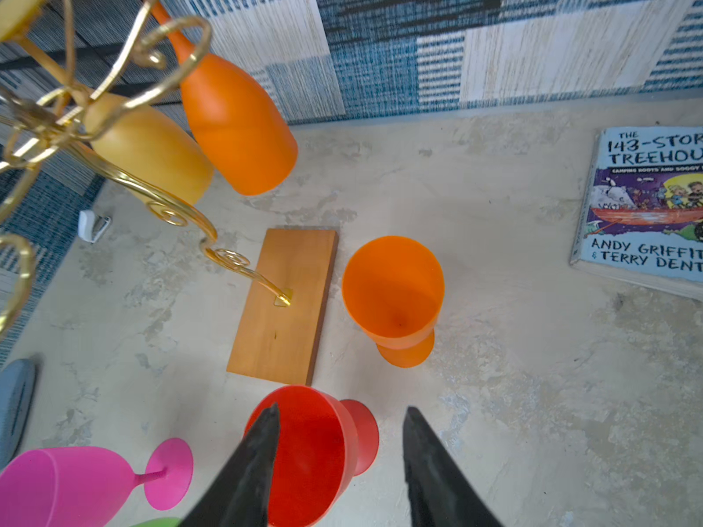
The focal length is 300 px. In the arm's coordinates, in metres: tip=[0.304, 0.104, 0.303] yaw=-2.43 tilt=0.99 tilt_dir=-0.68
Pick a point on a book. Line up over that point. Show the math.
Book: pixel (657, 231)
Going straight down, the gripper lands at: (409, 435)
Gap right in the picture: about 0.293 m
Gap up in the picture: about 0.185 m
Picture right, in the arm's axes = (cos(yaw), sin(yaw)) = (cos(-2.43), sin(-2.43)) = (-0.757, -0.653)
Picture up, in the arm's axes = (-sin(yaw), cos(yaw)) = (0.653, -0.757)
Move = gap right * picture right + gap up * picture up = 0.293 * (-0.757, -0.653) + 0.185 * (0.653, -0.757) = (-0.101, -0.331) m
Target = tip + move = (0.304, 0.104) + (-0.101, -0.331) = (0.203, -0.227) m
Length of the move = sqrt((-0.101)^2 + (-0.331)^2) = 0.346 m
Lined up already (within 0.02 m)? 0.346 >= 0.02, so no
